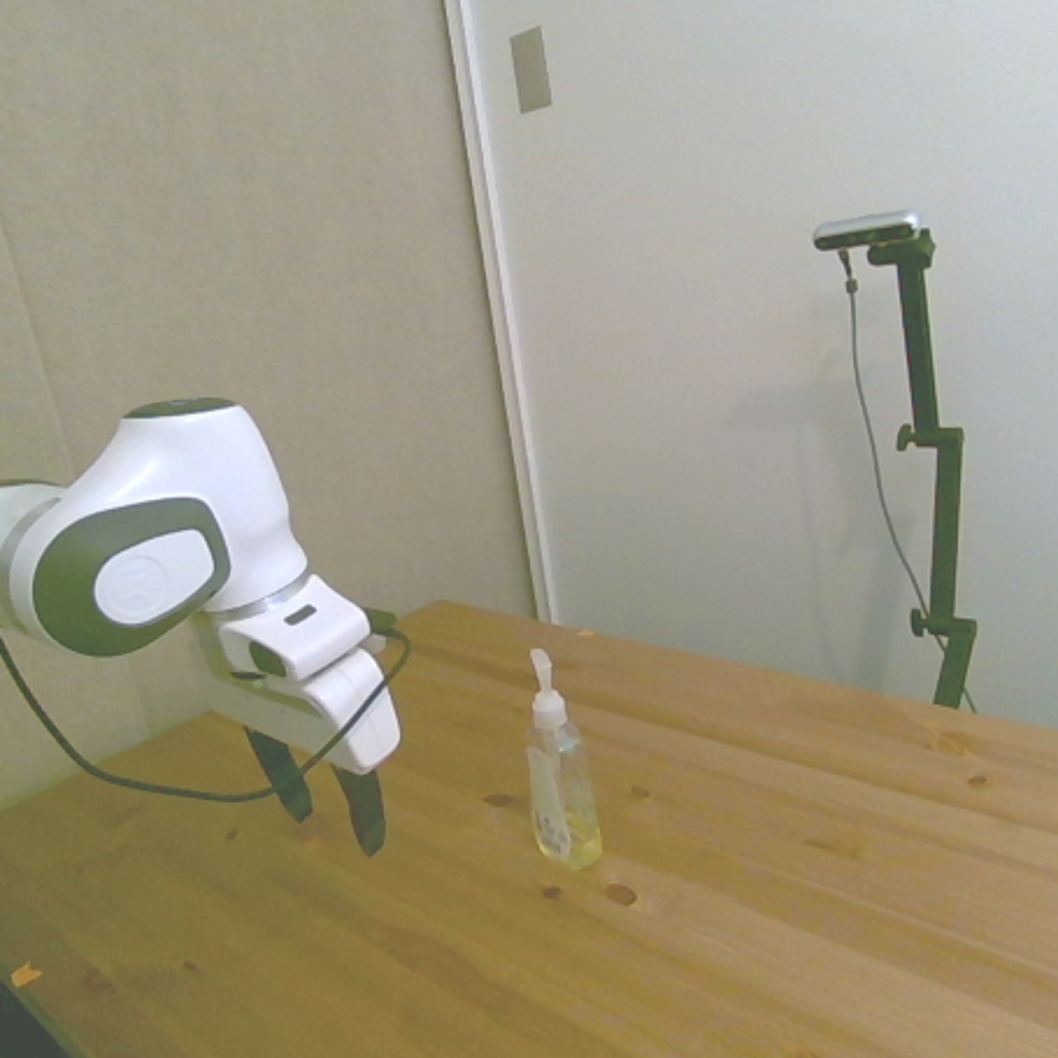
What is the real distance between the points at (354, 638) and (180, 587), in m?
0.115
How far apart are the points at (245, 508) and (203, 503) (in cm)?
3.3
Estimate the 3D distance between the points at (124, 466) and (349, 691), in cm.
19.5
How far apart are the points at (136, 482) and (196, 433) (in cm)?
4.6
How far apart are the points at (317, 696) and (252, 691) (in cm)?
10.4
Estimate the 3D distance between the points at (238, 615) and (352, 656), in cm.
7.8
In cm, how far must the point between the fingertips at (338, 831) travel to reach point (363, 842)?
5.3
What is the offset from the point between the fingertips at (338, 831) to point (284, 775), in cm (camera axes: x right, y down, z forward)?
-4.3, -4.2, 0.6
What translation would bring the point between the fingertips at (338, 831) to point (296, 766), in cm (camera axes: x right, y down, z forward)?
-3.7, -4.7, 1.3
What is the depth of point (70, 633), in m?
0.511
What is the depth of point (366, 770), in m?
0.656
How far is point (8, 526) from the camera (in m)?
0.544
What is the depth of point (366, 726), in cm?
60.3
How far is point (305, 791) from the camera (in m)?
0.736
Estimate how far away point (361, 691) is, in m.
0.602
